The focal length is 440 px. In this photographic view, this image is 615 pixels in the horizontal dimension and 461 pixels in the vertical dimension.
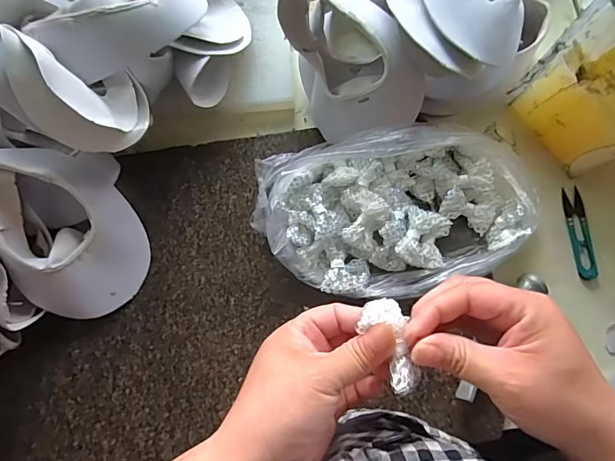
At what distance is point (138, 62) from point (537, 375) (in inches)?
16.84

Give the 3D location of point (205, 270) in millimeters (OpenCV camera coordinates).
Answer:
(-107, 42, 466)

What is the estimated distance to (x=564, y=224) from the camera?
482 millimetres

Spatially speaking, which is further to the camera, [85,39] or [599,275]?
[599,275]

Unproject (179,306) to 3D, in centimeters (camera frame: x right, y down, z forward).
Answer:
(-13.2, 7.8, 45.7)

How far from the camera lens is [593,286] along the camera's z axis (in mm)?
467

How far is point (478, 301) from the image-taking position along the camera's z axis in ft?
0.833

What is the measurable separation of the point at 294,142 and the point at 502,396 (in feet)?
1.119

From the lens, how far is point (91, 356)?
446 mm

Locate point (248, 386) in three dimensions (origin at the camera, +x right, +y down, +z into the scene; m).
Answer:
(-0.034, 0.090, 0.257)

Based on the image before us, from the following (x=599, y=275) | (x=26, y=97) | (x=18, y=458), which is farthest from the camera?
(x=599, y=275)

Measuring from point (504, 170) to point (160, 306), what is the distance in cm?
37.8

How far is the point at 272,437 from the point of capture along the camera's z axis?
23.4cm

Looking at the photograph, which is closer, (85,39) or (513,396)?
(513,396)

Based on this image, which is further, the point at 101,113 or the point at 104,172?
the point at 104,172

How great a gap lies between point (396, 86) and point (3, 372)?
486 millimetres

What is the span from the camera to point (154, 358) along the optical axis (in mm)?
446

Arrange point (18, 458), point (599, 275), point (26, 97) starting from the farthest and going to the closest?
point (599, 275) > point (18, 458) > point (26, 97)

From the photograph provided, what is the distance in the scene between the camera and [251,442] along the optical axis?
0.769ft

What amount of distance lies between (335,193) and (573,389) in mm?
282

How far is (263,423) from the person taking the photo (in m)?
0.238

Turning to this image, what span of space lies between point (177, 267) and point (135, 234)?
0.176 feet

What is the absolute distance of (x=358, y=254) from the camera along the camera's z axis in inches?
17.72
